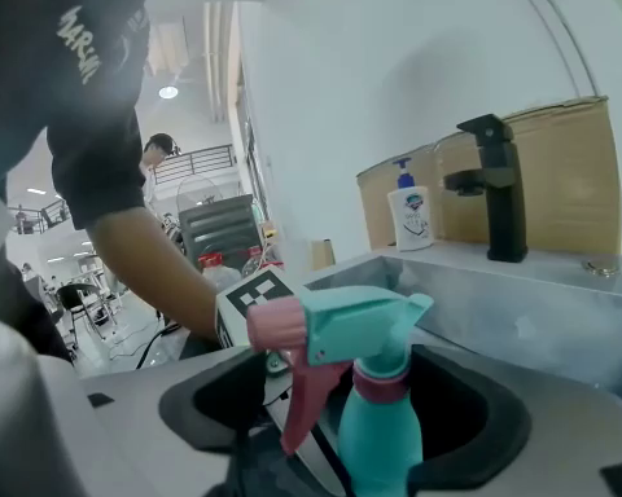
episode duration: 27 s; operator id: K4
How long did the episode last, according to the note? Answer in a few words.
27 s

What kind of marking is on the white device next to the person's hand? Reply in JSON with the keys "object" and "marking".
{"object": "white device", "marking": "black and white square marker pattern"}

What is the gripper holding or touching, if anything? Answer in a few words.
a teal and pink spray bottle

Let me check the distance from the soap dispenser seen at (414,214) to the spot at pixel (385,145).
267 millimetres

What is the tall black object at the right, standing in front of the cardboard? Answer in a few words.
a black faucet

Camera distance of the spot at pixel (371,267)?
360 millimetres

